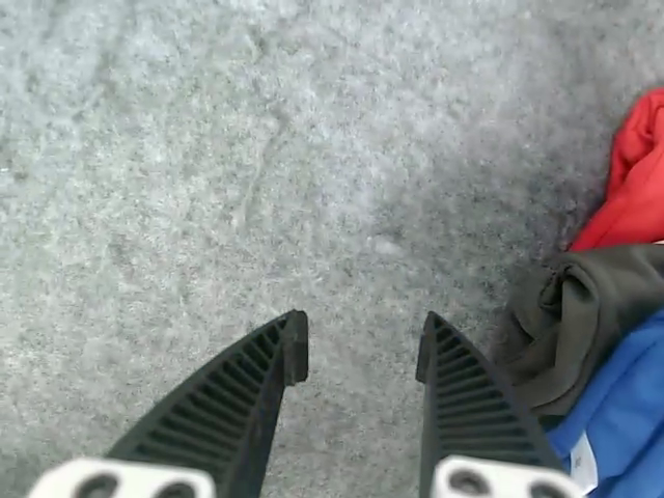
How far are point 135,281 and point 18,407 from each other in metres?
0.076

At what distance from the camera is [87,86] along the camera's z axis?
171 millimetres

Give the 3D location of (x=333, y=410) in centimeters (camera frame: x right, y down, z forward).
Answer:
(-0.4, 7.3, 21.3)

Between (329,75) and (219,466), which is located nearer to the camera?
(219,466)

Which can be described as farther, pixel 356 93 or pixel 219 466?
pixel 356 93

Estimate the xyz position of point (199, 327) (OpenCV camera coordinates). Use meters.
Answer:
(-0.060, 0.033, 0.197)

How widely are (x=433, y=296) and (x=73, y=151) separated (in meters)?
0.154

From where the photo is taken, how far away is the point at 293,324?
125 millimetres

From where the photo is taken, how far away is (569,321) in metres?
0.146

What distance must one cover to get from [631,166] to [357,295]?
0.398 ft

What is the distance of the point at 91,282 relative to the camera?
0.616 ft

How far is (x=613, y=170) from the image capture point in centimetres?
19.4

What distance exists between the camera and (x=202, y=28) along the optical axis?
0.170 meters

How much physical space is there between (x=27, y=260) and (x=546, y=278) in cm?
19.4

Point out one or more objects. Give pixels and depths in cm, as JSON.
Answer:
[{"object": "red shirt", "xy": [638, 176], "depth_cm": 17.5}, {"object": "dark garment", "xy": [576, 311], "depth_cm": 14.6}, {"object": "blue shirt", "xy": [623, 414], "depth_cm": 14.1}]

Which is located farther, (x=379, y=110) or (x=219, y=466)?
(x=379, y=110)

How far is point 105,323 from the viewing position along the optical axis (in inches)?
7.58

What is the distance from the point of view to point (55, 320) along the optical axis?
0.624 ft
